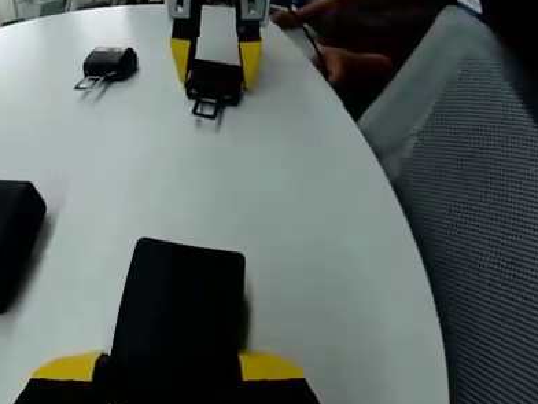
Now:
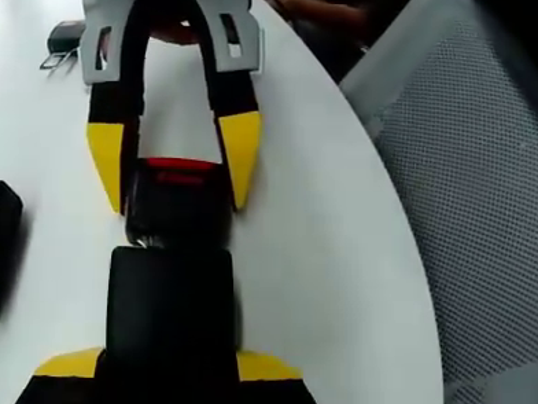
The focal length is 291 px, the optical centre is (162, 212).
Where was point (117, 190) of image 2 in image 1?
moved
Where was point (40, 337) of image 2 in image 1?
[47, 332]
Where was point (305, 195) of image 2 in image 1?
[318, 221]
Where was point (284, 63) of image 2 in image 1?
[305, 99]
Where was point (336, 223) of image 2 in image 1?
[347, 248]
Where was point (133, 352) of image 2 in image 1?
[138, 347]
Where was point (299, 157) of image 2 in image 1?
[314, 185]
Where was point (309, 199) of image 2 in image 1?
[321, 225]
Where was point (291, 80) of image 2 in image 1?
[311, 115]
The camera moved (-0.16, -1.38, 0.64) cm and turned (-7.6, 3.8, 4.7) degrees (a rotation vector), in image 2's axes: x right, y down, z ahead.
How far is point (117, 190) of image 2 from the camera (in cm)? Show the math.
In image 1: it moved, so can't triangulate
Estimated depth: about 15.1 cm
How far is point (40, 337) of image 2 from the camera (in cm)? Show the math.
In image 1: (47, 332)
Lens distortion: too large to triangulate
Estimated depth: about 12.5 cm
